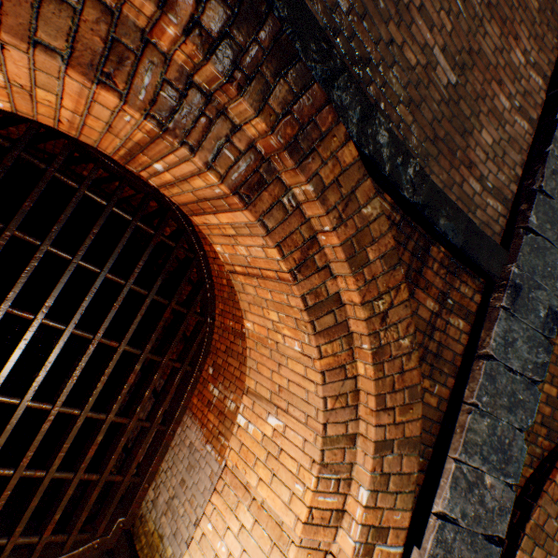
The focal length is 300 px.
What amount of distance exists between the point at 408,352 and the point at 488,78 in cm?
250

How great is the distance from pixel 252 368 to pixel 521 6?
4.13 meters

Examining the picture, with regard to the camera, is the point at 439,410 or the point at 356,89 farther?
the point at 439,410

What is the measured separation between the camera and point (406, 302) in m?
1.94

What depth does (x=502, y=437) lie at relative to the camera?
2207mm

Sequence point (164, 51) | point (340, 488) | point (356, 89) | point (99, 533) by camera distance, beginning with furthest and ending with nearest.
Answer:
point (99, 533), point (340, 488), point (356, 89), point (164, 51)

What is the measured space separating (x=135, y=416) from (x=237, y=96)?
4008 mm

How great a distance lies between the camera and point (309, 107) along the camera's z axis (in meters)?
1.47

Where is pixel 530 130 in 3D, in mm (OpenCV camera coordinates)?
(2382, -1407, 2846)

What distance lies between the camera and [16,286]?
299cm

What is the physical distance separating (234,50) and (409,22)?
162 cm

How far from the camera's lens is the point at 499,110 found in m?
2.67

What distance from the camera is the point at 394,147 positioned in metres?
1.90

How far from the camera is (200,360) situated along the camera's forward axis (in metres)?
4.30

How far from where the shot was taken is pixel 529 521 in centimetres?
227

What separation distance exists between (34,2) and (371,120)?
1.56 meters

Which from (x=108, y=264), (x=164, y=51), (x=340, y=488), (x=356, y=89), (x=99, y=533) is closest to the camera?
(x=164, y=51)

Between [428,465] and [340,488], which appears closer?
[340,488]

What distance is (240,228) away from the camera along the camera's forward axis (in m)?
1.71

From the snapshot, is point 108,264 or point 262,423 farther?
point 108,264

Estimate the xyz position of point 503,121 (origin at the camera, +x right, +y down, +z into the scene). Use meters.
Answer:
(2.01, -1.42, 2.70)

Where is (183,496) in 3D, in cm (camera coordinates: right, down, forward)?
(-114, 260, 354)

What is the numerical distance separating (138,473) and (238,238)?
4145 mm
